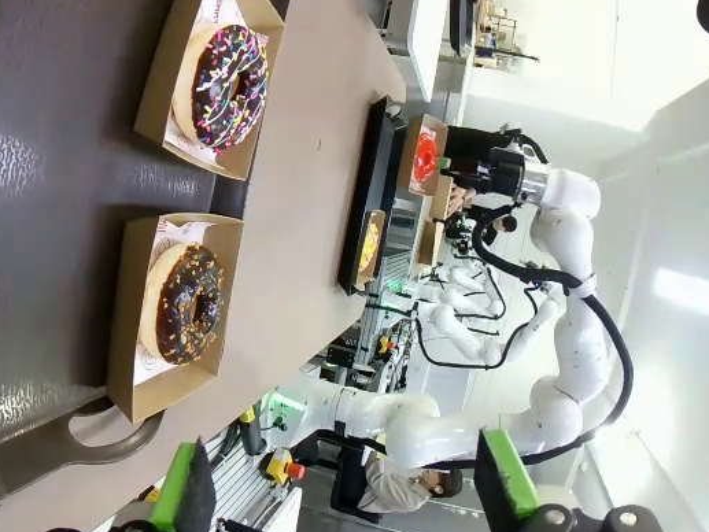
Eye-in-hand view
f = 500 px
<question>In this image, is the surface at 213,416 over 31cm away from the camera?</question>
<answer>Yes.</answer>
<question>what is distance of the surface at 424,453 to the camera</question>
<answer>102.7cm.</answer>
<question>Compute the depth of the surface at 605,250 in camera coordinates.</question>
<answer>457.0cm.</answer>
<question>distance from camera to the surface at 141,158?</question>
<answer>31.6cm.</answer>
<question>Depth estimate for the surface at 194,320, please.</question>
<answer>36.7cm.</answer>
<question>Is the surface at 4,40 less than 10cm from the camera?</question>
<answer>No.</answer>
